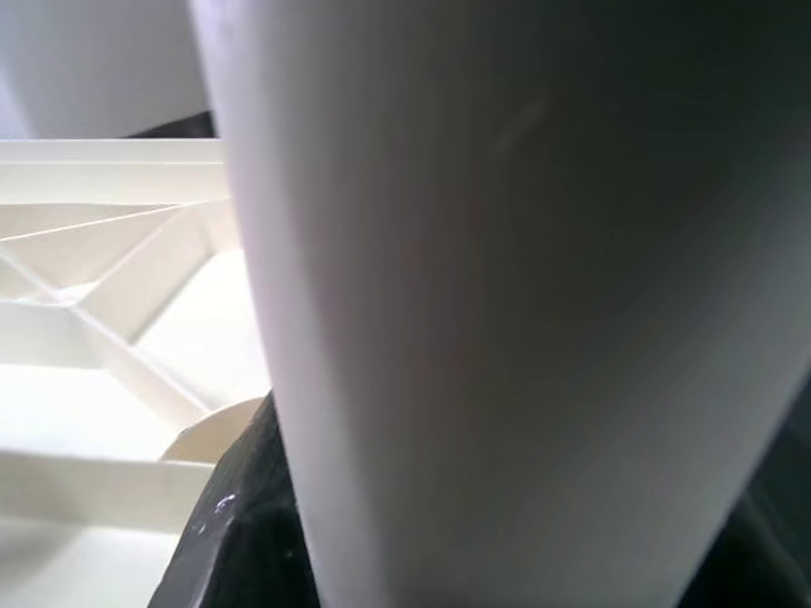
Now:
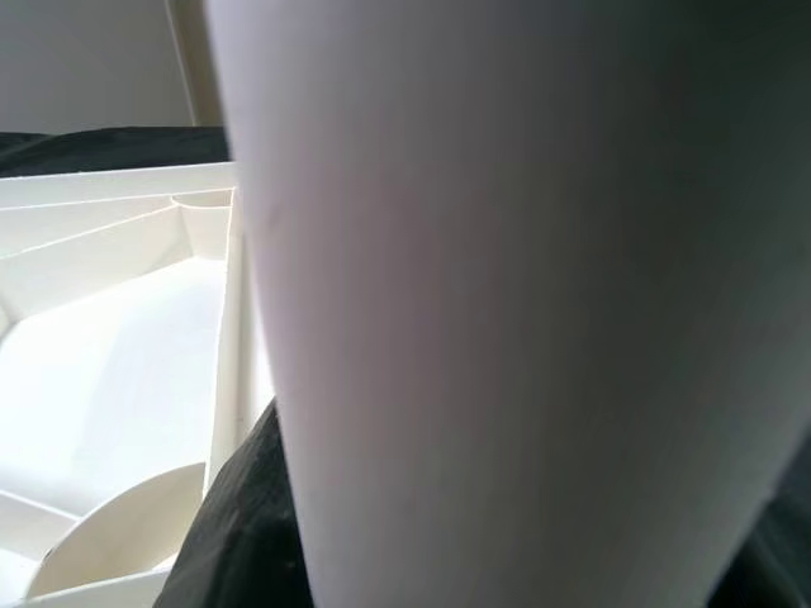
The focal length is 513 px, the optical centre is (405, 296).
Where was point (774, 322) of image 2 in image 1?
out of view
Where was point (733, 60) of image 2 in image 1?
out of view
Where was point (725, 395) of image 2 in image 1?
out of view
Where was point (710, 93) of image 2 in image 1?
out of view
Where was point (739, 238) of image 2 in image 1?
out of view
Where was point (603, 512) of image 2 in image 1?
out of view
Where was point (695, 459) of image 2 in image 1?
out of view
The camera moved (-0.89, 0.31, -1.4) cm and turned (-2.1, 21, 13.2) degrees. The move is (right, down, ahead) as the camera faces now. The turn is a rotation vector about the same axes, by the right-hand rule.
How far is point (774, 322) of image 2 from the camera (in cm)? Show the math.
Same point in image 1: out of view, so can't triangulate
Depth by eye ≈ 5.0 cm
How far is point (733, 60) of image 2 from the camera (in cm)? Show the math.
Same point in image 1: out of view, so can't triangulate
Depth by eye ≈ 4.0 cm
